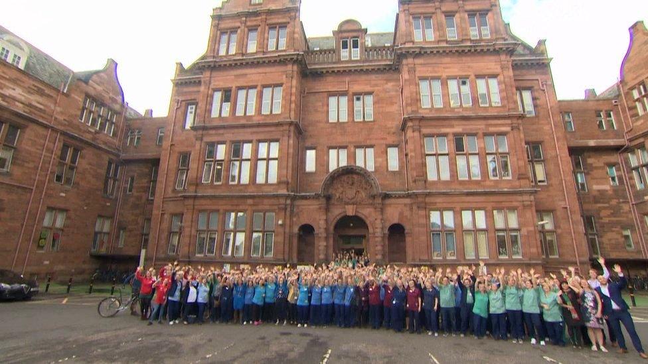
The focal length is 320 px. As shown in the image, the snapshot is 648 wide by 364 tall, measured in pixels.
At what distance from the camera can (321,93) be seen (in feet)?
81.3

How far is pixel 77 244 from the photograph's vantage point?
25.3 meters

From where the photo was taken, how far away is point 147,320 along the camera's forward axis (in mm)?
12688

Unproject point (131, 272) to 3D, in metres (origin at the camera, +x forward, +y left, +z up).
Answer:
(26.91, 16.43, -7.75)

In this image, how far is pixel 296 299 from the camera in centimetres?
1242

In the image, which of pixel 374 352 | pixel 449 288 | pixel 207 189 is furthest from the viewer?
pixel 207 189

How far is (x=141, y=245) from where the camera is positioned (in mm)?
27547

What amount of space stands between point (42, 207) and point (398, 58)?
2828 centimetres

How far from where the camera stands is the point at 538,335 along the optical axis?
32.7 feet

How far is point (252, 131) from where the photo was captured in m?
23.0

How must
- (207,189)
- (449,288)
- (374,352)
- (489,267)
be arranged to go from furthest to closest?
(207,189) > (489,267) > (449,288) > (374,352)

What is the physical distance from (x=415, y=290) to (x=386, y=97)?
16.6 m

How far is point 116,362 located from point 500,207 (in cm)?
2032

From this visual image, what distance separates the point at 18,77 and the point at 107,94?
7136mm

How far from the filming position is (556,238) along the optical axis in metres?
21.2

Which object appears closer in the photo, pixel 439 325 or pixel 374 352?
pixel 374 352

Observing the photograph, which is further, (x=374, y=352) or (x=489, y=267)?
(x=489, y=267)

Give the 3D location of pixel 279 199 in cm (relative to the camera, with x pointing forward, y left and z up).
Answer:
(2116, 300, -120)

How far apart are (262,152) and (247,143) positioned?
1.41m

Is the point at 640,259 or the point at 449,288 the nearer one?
the point at 449,288

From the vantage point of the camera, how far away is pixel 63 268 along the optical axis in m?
24.2

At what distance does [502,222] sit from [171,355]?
1900cm

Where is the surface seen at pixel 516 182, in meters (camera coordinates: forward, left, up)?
(20.08, -12.26, 0.00)
